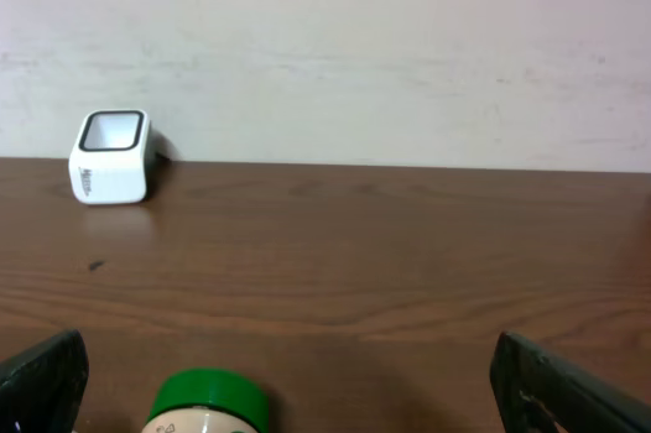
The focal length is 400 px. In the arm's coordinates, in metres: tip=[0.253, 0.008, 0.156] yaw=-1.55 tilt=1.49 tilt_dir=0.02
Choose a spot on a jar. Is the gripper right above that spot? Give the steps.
Jar: at (209, 412)
Going straight down, the gripper lands: below the image
Gap right in the image ≈ -0.039 m
Gap up in the image ≈ 0.057 m
Image right, in the arm's axes = (cos(yaw), sin(yaw)) = (cos(-1.55), sin(-1.55)) = (0.021, -1.000)
Image up, in the arm's axes = (-sin(yaw), cos(yaw)) = (1.000, 0.021)
Move = gap right × image right + gap up × image up = -0.039 × (0.021, -1.000) + 0.057 × (1.000, 0.021) = (0.056, 0.040) m
New position = tip + move = (0.253, 0.008) + (0.056, 0.040) = (0.309, 0.048) m
Distance to move = √(0.056² + 0.040²) = 0.069 m
Lined up (within 0.02 m)? 0.069 ≥ 0.02, so no
